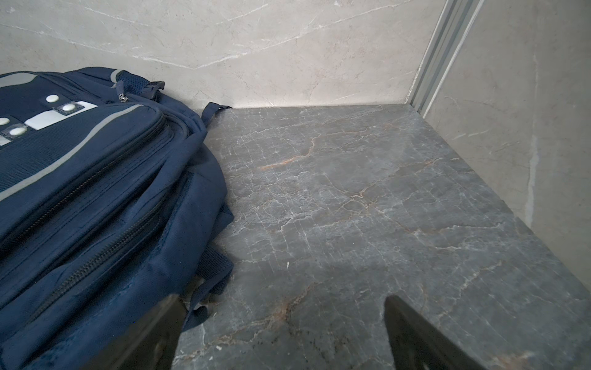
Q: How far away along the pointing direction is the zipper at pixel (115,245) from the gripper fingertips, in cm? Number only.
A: 4.8
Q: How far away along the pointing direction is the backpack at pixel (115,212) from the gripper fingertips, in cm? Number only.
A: 7.6
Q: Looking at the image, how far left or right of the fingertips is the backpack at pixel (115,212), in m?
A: left: 0.139
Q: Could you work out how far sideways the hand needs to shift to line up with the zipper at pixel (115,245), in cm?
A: left: 12.0
